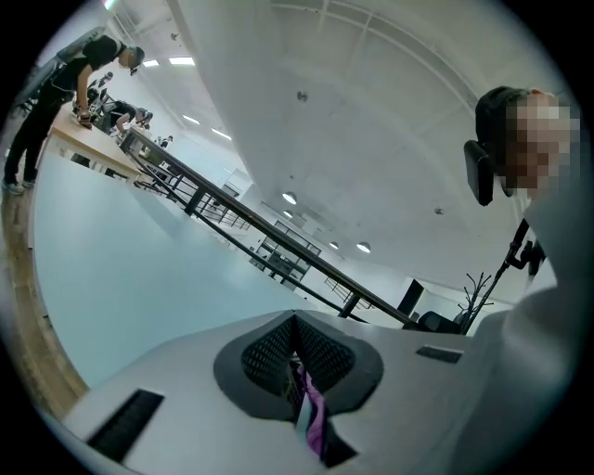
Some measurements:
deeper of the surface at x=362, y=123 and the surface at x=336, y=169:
surface at x=336, y=169
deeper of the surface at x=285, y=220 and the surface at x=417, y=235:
surface at x=285, y=220
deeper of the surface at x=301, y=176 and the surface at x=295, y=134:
surface at x=301, y=176
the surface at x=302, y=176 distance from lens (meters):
4.44
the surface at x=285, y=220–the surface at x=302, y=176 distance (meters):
3.29
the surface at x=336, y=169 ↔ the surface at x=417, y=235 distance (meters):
3.00
